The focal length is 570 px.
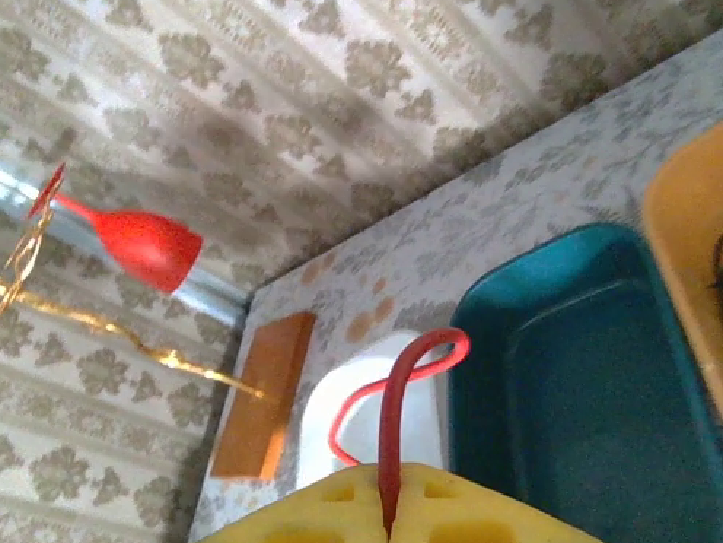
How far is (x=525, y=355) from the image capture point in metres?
0.457

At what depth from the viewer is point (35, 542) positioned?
2.217 ft

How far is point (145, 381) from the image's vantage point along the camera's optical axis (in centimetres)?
83.5

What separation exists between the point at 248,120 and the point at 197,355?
0.416m

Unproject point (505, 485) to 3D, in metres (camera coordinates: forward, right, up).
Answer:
(0.403, 0.103, -0.154)

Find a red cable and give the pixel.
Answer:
(407, 367)

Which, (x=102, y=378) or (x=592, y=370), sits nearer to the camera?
(x=592, y=370)

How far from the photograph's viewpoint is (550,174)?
544mm

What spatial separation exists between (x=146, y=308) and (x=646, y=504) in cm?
74.3

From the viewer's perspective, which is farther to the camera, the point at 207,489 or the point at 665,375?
the point at 207,489

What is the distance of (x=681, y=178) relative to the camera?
1.212 ft

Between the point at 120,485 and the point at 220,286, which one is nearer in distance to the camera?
the point at 120,485

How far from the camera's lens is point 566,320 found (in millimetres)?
443

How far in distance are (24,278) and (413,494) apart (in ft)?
1.994

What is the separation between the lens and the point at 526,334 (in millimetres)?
465

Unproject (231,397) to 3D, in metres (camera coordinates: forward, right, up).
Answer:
(0.805, -0.183, -0.178)

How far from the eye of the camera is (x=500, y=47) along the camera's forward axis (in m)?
0.536

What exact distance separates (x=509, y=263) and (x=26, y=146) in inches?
25.32
